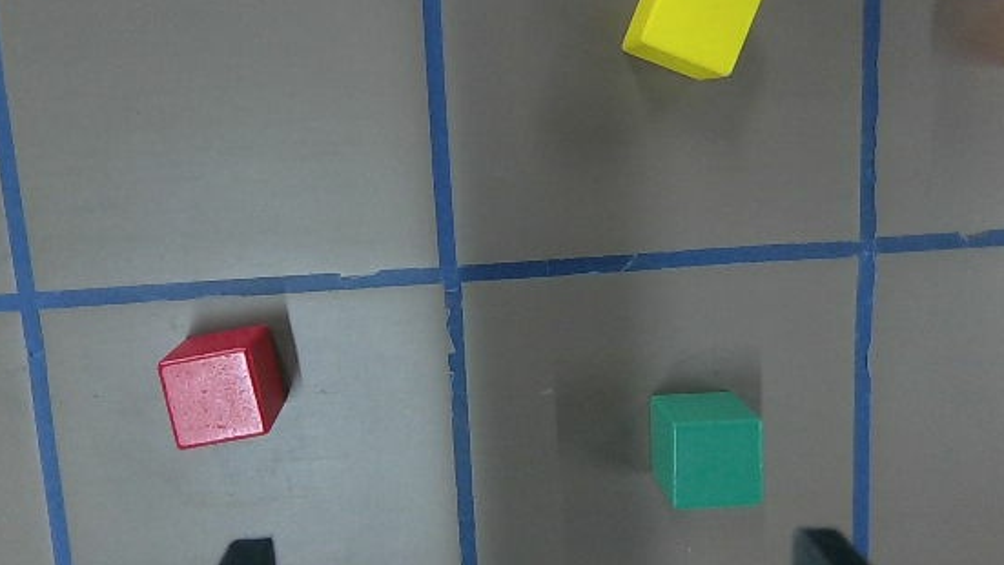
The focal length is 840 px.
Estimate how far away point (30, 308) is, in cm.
48.2
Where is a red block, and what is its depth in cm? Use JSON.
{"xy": [225, 387], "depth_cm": 44.0}
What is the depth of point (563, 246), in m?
0.486
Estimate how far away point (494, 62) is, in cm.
46.9
